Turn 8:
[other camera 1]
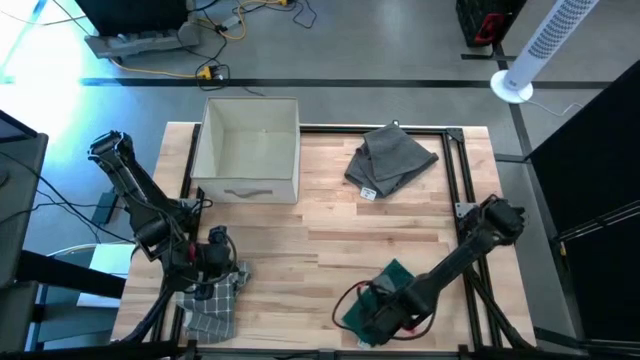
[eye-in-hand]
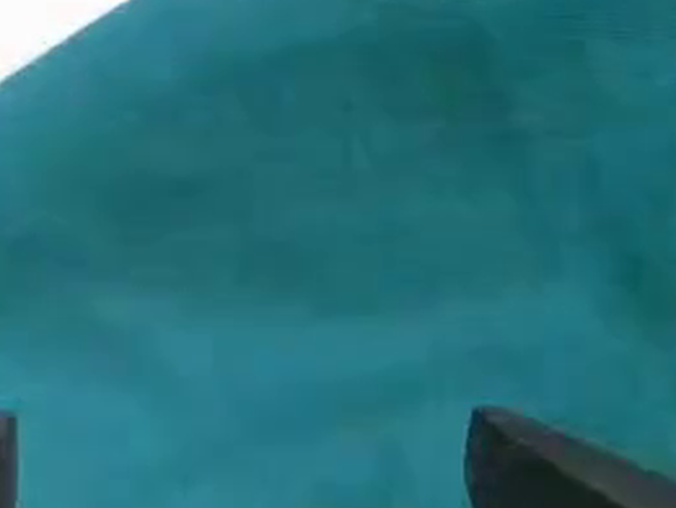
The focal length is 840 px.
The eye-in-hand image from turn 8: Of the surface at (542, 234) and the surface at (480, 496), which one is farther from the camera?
the surface at (542, 234)

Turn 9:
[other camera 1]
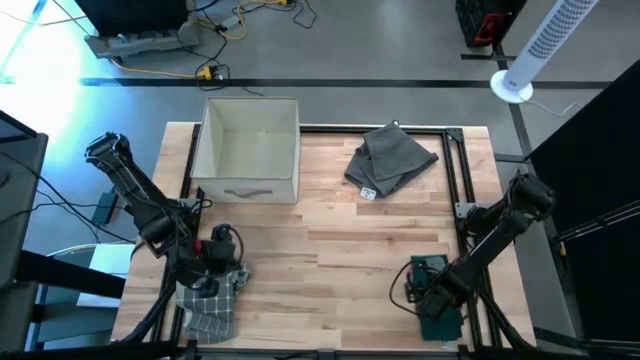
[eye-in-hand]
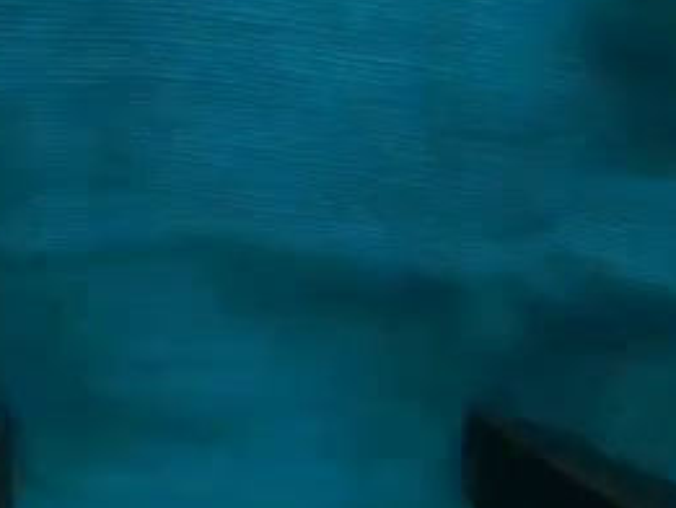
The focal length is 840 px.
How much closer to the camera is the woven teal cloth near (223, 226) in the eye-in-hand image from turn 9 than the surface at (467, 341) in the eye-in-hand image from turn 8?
6 centimeters

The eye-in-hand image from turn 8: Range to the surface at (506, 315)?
15 centimeters

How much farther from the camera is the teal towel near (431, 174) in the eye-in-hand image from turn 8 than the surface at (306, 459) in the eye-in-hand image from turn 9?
4 centimeters

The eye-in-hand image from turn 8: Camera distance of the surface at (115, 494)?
17 centimeters

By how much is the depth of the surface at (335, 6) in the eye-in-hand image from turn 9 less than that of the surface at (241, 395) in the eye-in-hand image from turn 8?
7 centimeters

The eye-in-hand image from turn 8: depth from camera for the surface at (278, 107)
14 centimeters

